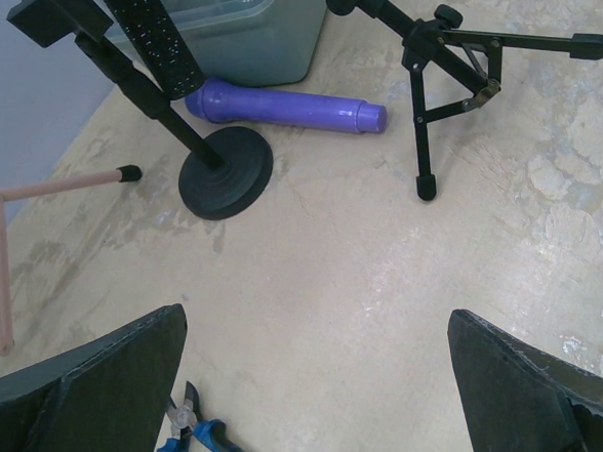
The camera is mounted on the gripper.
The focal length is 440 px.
- Which way should the wrist shift in the image, left or right, to go from hovering above the black tripod support at pixel (433,35) to hovering above the round-base support at pixel (218,192)?
[A] right
[B] left
- [B] left
- Which direction, left or right, in the camera's frame, would you tell someone to slide the gripper so it sits level with the black tripod support at pixel (433,35) side to side?
[A] left
[B] right
- [B] right
